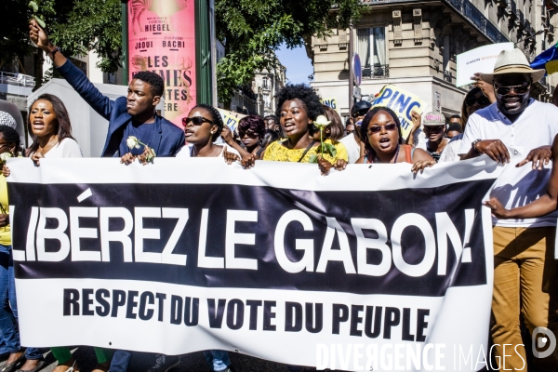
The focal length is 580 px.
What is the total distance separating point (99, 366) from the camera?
395 cm

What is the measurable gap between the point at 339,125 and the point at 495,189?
201cm

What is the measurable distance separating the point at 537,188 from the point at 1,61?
51.3 ft

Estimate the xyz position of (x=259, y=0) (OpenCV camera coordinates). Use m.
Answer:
(-0.47, -4.38, 13.65)

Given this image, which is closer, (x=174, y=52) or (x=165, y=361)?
(x=165, y=361)

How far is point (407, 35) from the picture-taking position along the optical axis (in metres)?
24.0

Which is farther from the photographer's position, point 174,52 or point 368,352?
point 174,52

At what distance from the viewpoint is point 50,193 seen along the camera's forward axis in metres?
3.82

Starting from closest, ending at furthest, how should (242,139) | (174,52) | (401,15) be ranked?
(242,139)
(174,52)
(401,15)

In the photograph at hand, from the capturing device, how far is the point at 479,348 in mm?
3129

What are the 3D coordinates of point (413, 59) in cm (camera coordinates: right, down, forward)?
(547, -513, 2355)

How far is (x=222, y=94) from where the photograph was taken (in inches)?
542

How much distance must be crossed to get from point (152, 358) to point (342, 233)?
1896 mm

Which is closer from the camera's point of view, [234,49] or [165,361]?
[165,361]

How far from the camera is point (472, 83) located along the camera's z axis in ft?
17.2

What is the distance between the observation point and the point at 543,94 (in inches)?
1871

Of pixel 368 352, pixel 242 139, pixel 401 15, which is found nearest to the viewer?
pixel 368 352

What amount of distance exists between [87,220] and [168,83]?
4.14 metres

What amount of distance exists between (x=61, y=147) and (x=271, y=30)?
406 inches

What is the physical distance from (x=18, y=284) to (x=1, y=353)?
35.3 inches

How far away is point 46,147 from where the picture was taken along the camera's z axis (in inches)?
162

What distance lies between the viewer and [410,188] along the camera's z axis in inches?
130

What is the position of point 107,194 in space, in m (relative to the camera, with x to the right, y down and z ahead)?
(-1.11, 0.06, 3.73)
